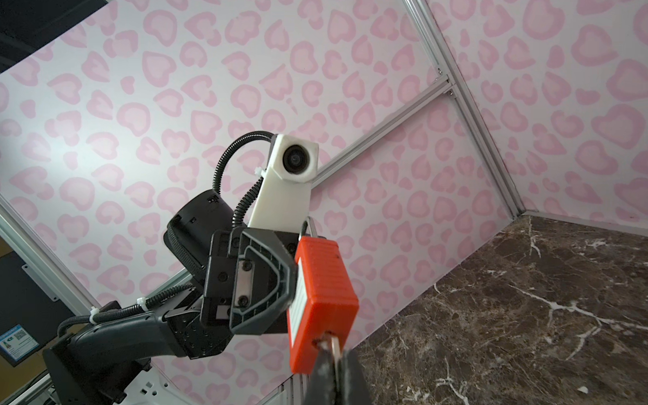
closer to viewer the red plastic padlock seen at (320, 299) vs point (542, 4): The red plastic padlock seen at (320, 299).
closer to viewer point (645, 195) vs point (160, 230): Point (645, 195).
closer to viewer point (571, 291) vs point (333, 231): Point (571, 291).
closer to viewer point (340, 71) vs point (581, 166): Point (581, 166).
d(point (333, 231), the red plastic padlock seen at (320, 299)): 634 mm.
